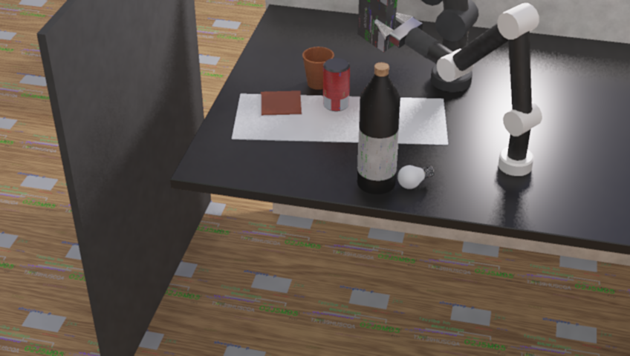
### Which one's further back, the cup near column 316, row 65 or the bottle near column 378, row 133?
The cup.

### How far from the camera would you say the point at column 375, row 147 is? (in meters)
Approximately 2.2 m.

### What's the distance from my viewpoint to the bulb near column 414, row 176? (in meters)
Approximately 2.2 m.

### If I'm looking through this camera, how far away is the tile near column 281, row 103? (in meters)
Approximately 2.5 m.

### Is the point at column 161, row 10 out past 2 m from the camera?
Yes.

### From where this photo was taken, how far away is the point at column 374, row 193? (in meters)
Approximately 2.2 m.

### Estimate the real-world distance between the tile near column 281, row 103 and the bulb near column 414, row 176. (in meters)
Approximately 0.5 m.

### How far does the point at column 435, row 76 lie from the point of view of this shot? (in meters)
Approximately 2.6 m.

